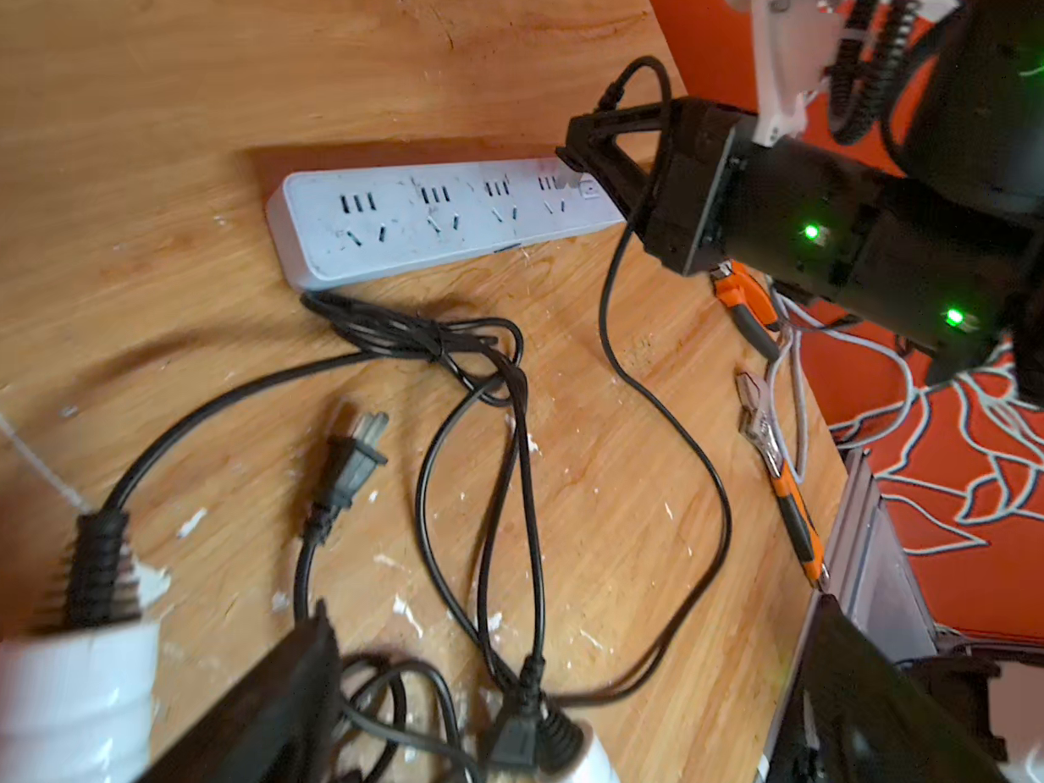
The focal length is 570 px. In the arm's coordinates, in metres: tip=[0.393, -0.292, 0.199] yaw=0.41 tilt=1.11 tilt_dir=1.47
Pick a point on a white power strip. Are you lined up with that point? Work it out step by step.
White power strip: at (359, 223)
Spot straight below the gripper: (236, 620)
Error right in the picture ≈ 0.007 m
Error up in the picture ≈ 0.146 m
Picture right, in the arm's axes = (cos(yaw), sin(yaw)) = (cos(0.41), sin(0.41)) = (0.917, 0.399)
Picture up, in the arm's axes = (-sin(yaw), cos(yaw)) = (-0.399, 0.917)
Move = error right × picture right + error up × picture up = 0.007 × (0.917, 0.399) + 0.146 × (-0.399, 0.917) = (-0.052, 0.137) m
Goal = tip + move = (0.393, -0.292) + (-0.052, 0.137) = (0.341, -0.155) m
Distance to move = √((-0.052)² + 0.137²) = 0.147 m
Lined up (within 0.02 m)? 0.147 ≥ 0.02, so no
